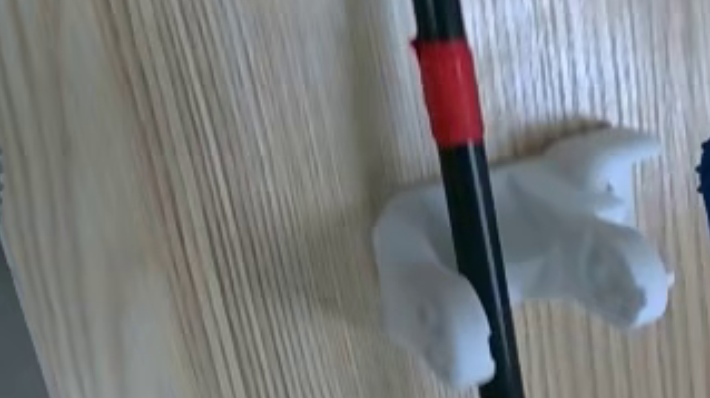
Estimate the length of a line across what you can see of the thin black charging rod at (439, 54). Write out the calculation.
Real size ≈ 1.3 cm
Edge pixels: (417, 58), (470, 50)
Size in pixels = √((470 - 417)² + (58 - 50)²) = 54 px
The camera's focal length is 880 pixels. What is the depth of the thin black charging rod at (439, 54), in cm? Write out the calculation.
Depth = focal length × real size / size in pixels = 880 × 1.3 / 54 = 21.2 cm
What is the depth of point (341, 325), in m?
0.24
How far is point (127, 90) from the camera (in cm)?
20.9
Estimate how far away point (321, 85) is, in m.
0.23
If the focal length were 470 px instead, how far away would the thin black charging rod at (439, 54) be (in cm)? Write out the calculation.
Depth = focal length × real size / size in pixels = 470 × 1.3 / 54 = 11.3 cm
